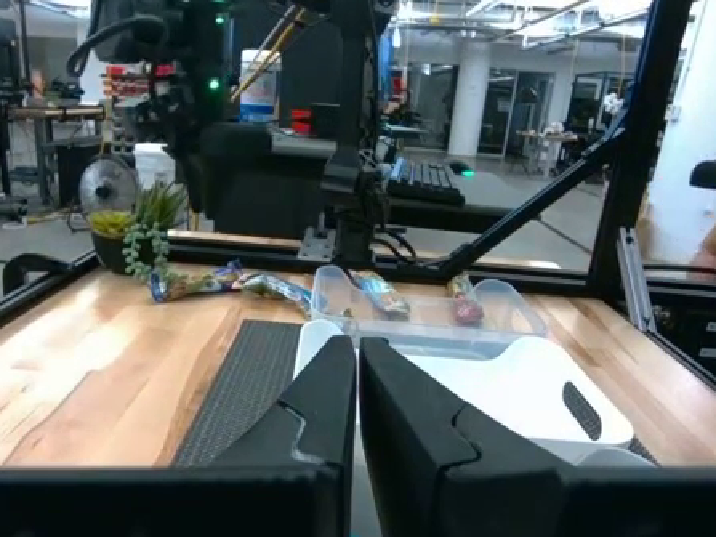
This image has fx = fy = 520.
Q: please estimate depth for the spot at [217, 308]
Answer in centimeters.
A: Roughly 60 centimeters from the viewpoint.
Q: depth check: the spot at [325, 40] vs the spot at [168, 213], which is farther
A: The spot at [325, 40] sits farther back.
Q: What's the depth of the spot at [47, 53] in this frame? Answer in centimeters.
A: It's 392 centimeters away.
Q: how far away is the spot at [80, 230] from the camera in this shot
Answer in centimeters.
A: It's 336 centimeters away.
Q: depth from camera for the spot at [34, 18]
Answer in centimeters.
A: It's about 382 centimeters away.
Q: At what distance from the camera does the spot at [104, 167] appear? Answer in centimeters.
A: Depth: 328 centimeters.
